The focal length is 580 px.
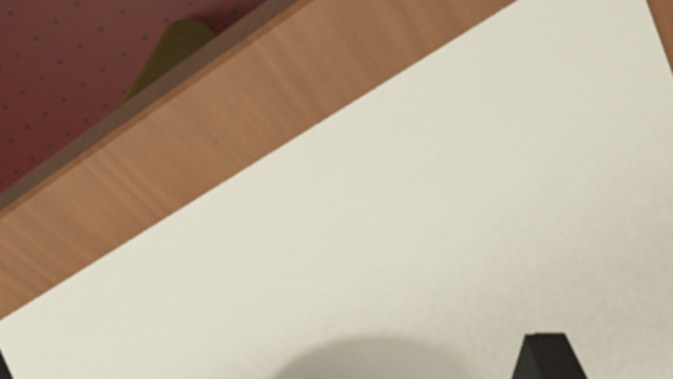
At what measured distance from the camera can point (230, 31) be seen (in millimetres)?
198

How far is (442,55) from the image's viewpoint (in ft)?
0.593

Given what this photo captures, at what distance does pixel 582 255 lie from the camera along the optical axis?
0.230 metres

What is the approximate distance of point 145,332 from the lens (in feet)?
0.838

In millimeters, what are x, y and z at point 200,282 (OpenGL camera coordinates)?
(-56, -38, -237)

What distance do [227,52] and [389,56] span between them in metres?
0.051

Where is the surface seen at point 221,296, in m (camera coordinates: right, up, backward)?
(-0.049, -0.045, -0.242)

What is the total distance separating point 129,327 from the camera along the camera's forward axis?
0.254 metres

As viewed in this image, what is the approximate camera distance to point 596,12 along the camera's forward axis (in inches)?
6.84

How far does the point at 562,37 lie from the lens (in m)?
0.178

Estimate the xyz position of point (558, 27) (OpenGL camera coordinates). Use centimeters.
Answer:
(6.6, 4.8, -17.6)

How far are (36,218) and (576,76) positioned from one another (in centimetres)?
19.8

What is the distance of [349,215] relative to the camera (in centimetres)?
21.7

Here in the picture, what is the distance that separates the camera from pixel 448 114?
0.633 ft

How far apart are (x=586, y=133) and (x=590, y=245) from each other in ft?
0.170
